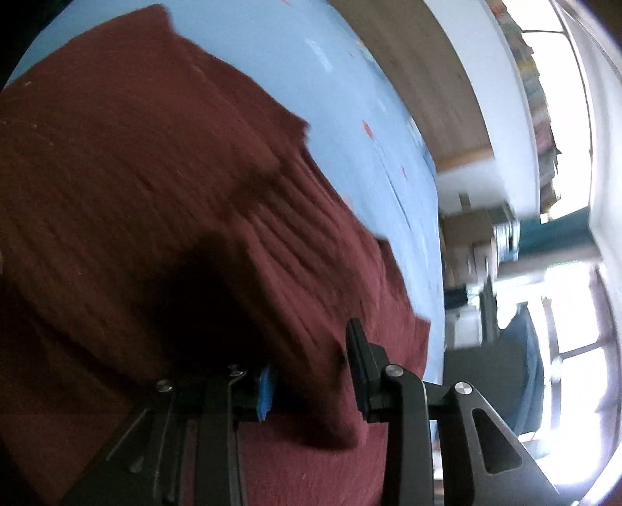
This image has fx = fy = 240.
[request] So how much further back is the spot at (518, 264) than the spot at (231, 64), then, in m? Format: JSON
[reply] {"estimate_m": 1.3}
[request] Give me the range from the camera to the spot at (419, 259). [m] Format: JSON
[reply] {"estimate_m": 0.6}
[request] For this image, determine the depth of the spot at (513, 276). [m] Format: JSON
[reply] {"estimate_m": 1.5}
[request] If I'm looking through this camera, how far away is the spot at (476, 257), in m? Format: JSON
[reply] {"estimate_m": 1.5}
